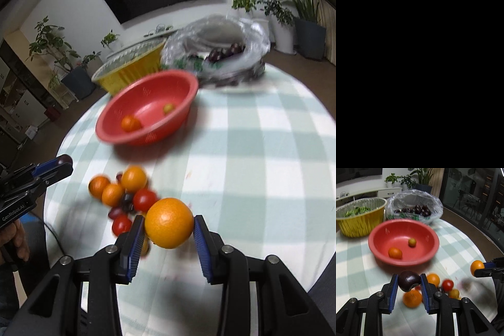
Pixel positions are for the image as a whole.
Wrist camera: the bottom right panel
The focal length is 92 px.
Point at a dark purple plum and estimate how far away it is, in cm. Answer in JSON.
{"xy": [409, 280], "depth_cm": 10.8}
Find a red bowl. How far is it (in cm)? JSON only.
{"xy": [432, 241], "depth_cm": 26.0}
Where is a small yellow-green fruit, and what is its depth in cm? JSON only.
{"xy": [412, 242], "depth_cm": 28.8}
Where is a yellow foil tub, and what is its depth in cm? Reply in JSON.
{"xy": [359, 223], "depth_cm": 26.9}
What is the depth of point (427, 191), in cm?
178.6
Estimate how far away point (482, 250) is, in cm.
113.0
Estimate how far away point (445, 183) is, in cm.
188.6
